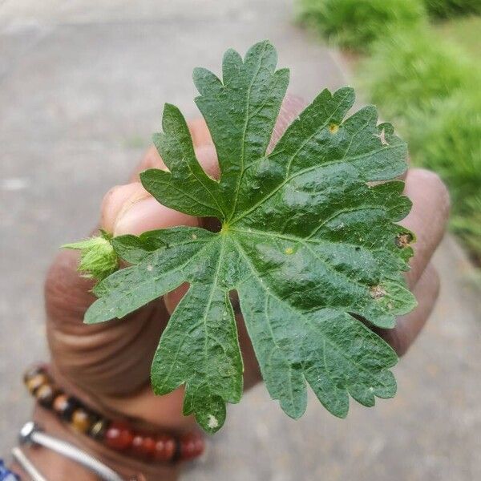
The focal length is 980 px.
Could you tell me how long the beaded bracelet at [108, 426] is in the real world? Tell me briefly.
Approximately 6.2 cm.
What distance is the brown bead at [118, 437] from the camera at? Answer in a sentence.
The brown bead at [118, 437] sits about 31.7 cm away.
